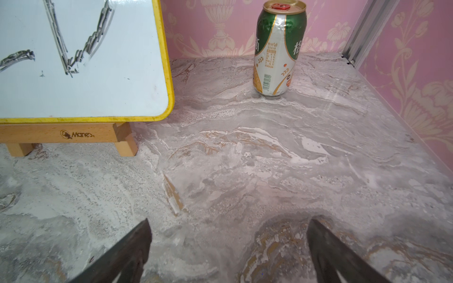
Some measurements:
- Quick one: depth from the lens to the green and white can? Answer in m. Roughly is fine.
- about 0.19 m
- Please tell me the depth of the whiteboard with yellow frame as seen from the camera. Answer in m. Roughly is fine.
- about 0.16 m
